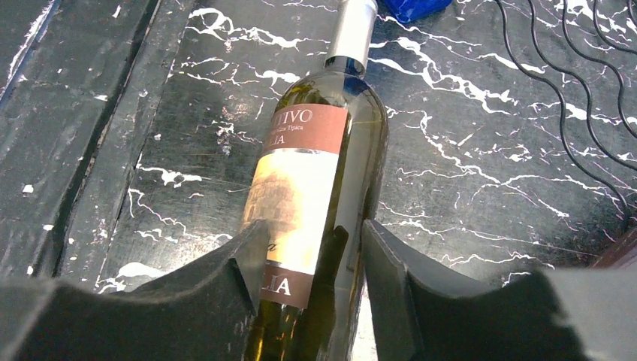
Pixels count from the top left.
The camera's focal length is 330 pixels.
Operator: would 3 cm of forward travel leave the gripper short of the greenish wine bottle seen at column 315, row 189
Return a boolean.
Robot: False
